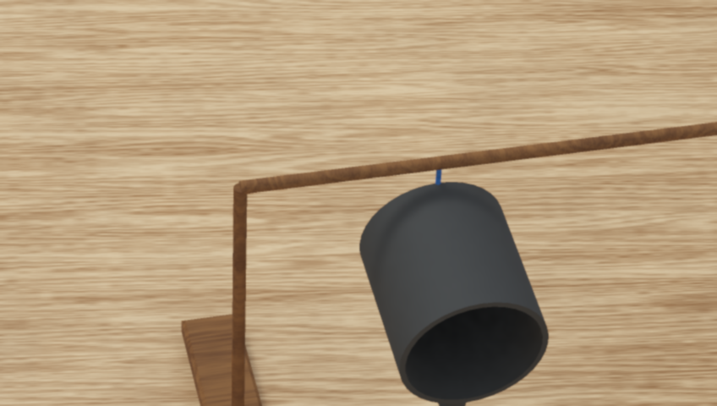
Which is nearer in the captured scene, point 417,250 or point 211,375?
point 417,250

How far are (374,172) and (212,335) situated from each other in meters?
0.187

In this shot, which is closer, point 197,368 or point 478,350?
point 478,350

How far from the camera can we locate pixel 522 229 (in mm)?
1469

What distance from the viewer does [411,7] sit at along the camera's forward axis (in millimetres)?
1617

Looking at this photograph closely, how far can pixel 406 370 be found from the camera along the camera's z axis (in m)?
1.241

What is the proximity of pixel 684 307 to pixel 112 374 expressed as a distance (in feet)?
1.032

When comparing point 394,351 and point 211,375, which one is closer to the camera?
point 394,351

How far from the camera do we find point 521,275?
123.4 cm

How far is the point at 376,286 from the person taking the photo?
49.20 inches

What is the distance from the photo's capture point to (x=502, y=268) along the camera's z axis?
1.225 m

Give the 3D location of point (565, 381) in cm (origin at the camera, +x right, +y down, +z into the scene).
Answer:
(10.9, 9.4, 138.2)

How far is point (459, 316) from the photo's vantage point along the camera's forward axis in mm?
1288

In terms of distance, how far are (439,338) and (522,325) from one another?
4.5 centimetres

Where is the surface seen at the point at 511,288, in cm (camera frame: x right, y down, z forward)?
(7.1, 4.0, 121.7)

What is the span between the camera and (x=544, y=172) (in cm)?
150.6

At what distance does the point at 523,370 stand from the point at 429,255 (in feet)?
0.251
